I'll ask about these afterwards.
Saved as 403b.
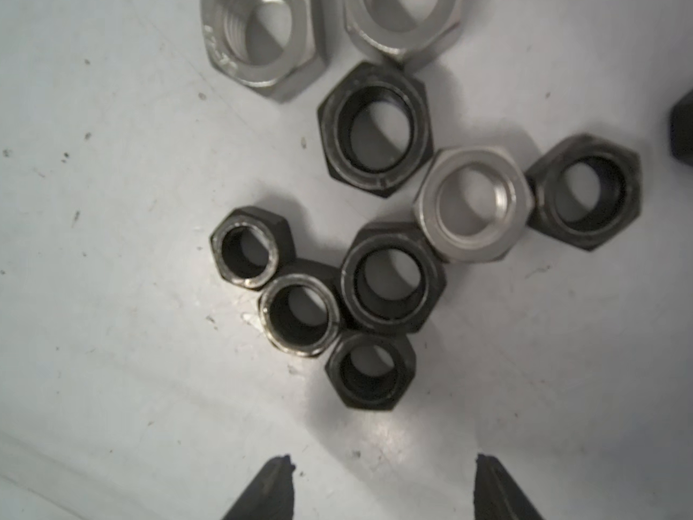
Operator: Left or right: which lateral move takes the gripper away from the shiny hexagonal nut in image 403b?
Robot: Left.
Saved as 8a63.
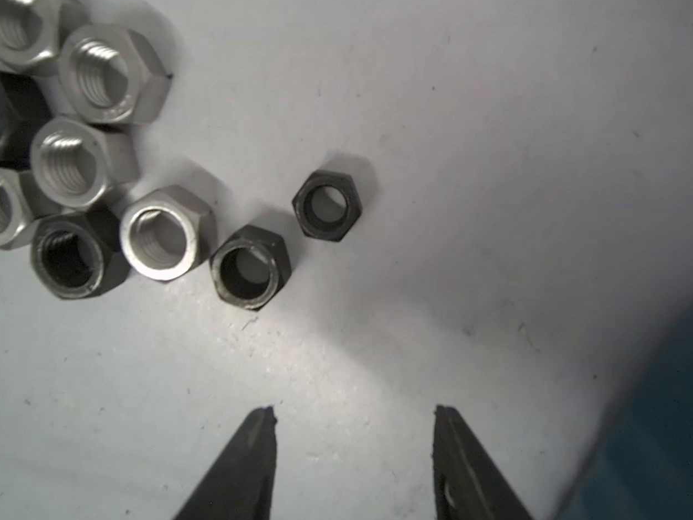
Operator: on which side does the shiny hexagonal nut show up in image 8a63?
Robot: Left.
